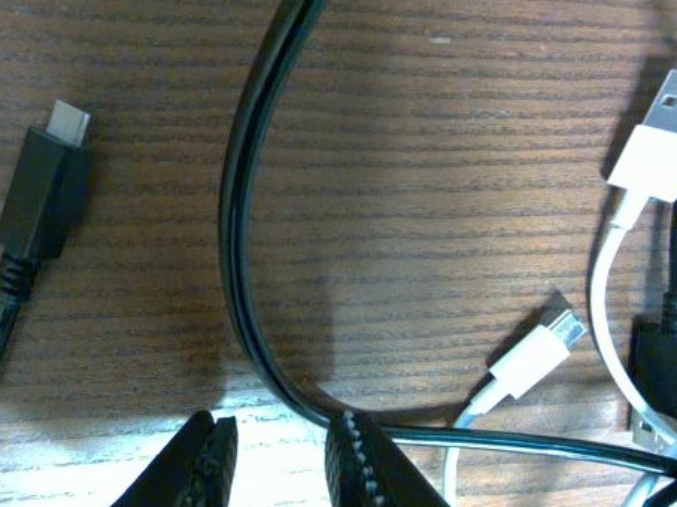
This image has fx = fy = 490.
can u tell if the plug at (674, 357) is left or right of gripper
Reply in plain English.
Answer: In this image, the plug at (674, 357) sits on the gripper's right.
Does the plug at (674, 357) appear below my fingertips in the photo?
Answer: No.
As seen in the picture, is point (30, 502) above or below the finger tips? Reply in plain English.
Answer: Point (30, 502) appears below the finger tips in the picture.
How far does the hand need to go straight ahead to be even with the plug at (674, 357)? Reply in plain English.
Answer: Counting only the direction the gripper points, the plug at (674, 357) is ahead of the jaw tips by 0.026 m.
